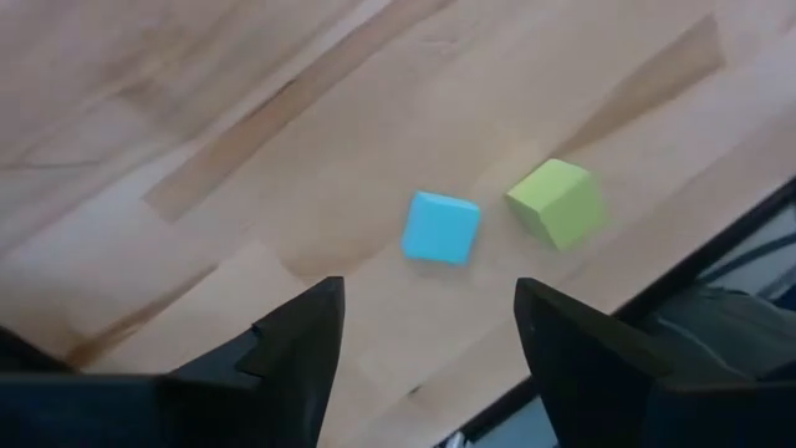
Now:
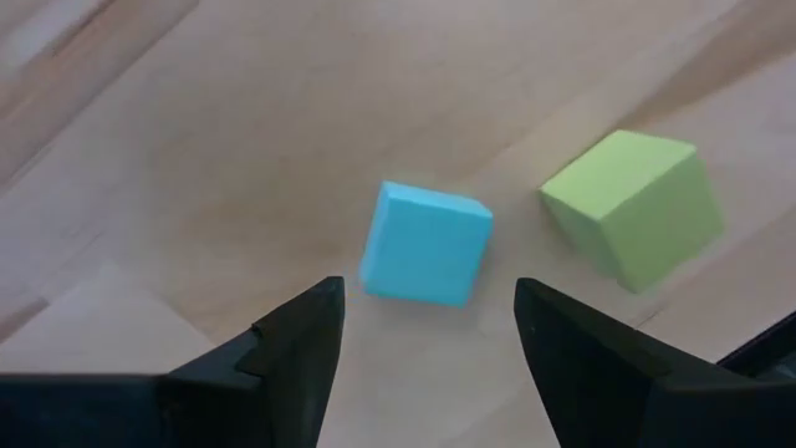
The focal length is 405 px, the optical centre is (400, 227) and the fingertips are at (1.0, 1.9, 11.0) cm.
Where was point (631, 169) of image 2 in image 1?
[555, 184]
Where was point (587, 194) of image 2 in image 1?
[532, 197]
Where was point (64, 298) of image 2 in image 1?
[227, 263]
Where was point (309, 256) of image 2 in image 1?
[374, 232]
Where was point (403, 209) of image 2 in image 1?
[428, 206]
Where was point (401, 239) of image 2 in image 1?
[430, 222]
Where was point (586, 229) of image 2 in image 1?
[532, 217]
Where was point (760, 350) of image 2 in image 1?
[649, 296]
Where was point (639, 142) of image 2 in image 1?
[560, 167]
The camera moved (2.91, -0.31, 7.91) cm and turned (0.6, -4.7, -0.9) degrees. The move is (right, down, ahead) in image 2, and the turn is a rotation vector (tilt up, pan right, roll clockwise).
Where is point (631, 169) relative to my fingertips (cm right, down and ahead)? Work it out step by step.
Match in image 1: (555, 184)
Lens distortion: small
Without the rotation = (555, 184) rotated by (-0.6, 4.7, 0.9) degrees = (595, 190)
Disparity in x = 595 - 631 = -36 px
Pixels from centre = 595 - 400 = 195 px
Depth = (focal length × move right - pixels from centre × move ahead) / disparity = (405 × 2.91 - 195 × 7.91) / (-36) = (1178.55 - 1542.45) / (-36) = -363.9 / (-36) = 10.1 cm
Right of the camera = (x - centre x) × depth / focal length = (631 - 400) × 10.1 / 405 = 5.8 cm
Down from the camera = (y - centre y) × depth / focal length = (169 - 227) × 10.1 / 405 = -1.4 cm
Offset = (right, down, depth) - fingertips = (5.8, -1.4, 10.1) - (1.0, 1.9, 11.0) = (4.8, -3.3, -0.9) cm
Would the fingertips close on that exact spot? no
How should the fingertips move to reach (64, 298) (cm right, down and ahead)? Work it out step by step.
Match in image 1: (227, 263)
Lens distortion: small
Without the rotation = (227, 263) rotated by (-0.6, 4.7, 0.9) degrees = (264, 264)
Disparity in x = 264 - 64 = 200 px
Pixels from centre = 264 - 400 = -136 px
Depth = (focal length × move right - pixels from centre × move ahead) / disparity = (405 × 2.91 - (-136) × 7.91) / 200 = (1178.55 - (-1075.76)) / 200 = 2254.31 / 200 = 11.3 cm
Right of the camera = (x - centre x) × depth / focal length = (64 - 400) × 11.3 / 405 = -9.4 cm
Down from the camera = (y - centre y) × depth / focal length = (298 - 227) × 11.3 / 405 = 2.0 cm
Offset = (right, down, depth) - fingertips = (-9.4, 2.0, 11.3) - (1.0, 1.9, 11.0) = (-10.4, 0.1, 0.3) cm
Would the fingertips close on that exact spot? no
